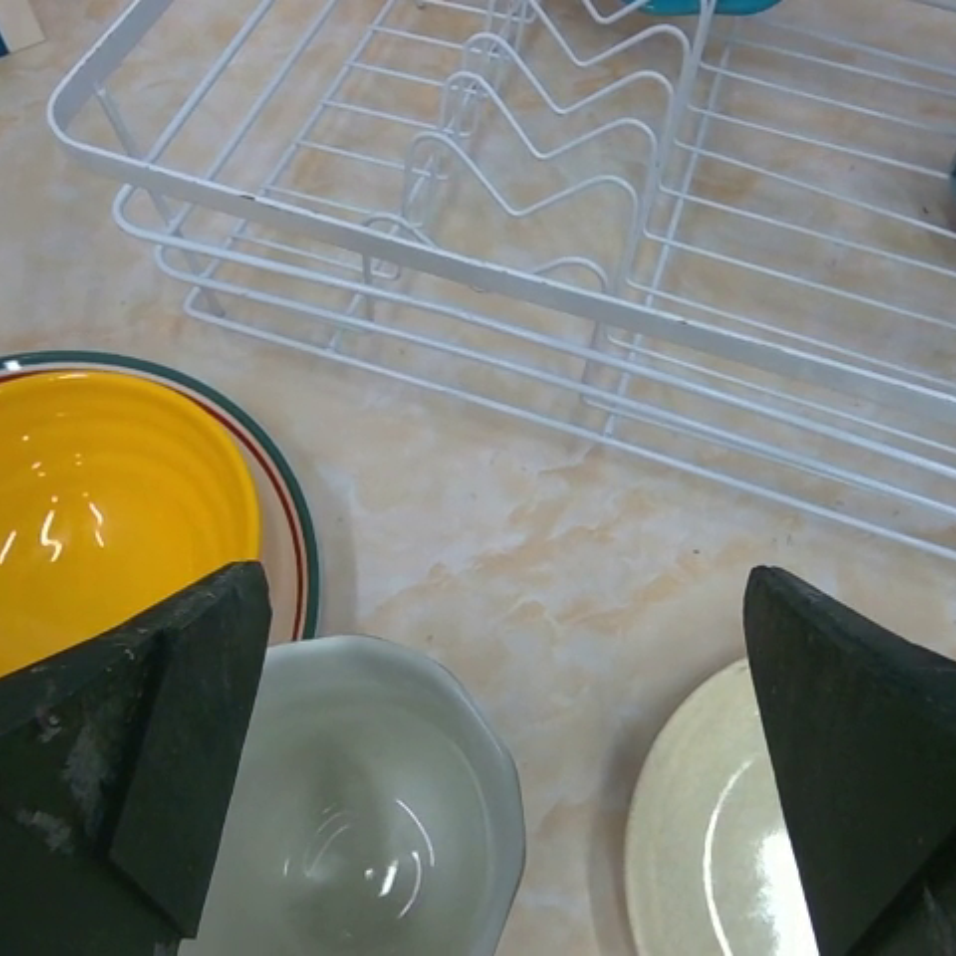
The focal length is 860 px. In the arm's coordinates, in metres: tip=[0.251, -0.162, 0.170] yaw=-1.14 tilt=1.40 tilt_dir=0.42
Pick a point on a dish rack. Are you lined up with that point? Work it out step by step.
Dish rack: pixel (582, 210)
Going straight down, the gripper lands at: (464, 774)
Offset right in the picture ~ 0.048 m
Offset up in the picture ~ 0.256 m
Picture right, in the arm's axes = (cos(yaw), sin(yaw)) = (cos(-1.14), sin(-1.14)) = (0.418, -0.909)
Picture up, in the arm's axes = (-sin(yaw), cos(yaw)) = (0.909, 0.418)
Move = offset right * picture right + offset up * picture up = 0.048 * (0.418, -0.909) + 0.256 * (0.909, 0.418) = (0.253, 0.063) m
Target = tip + move = (0.251, -0.162) + (0.253, 0.063) = (0.504, -0.099) m
Length of the move = sqrt(0.253**2 + 0.063**2) = 0.261 m
Lined up (within 0.02 m)? 0.261 >= 0.02, so no
